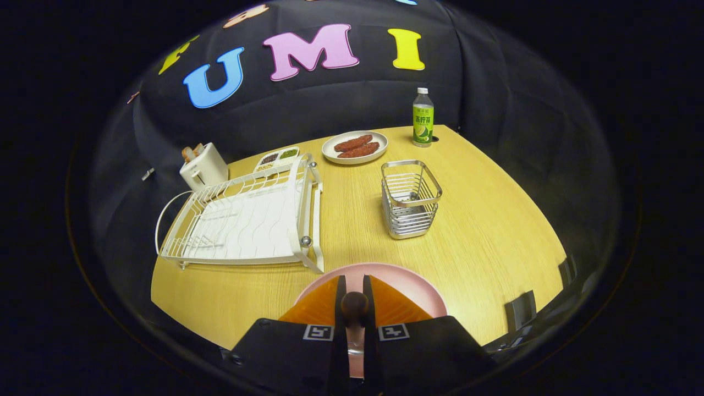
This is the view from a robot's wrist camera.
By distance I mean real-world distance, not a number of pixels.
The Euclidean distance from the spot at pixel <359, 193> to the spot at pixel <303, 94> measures 54.3 centimeters.
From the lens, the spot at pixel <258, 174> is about 39.0 centimeters away.
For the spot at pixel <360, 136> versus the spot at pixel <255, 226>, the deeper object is the spot at pixel <360, 136>.
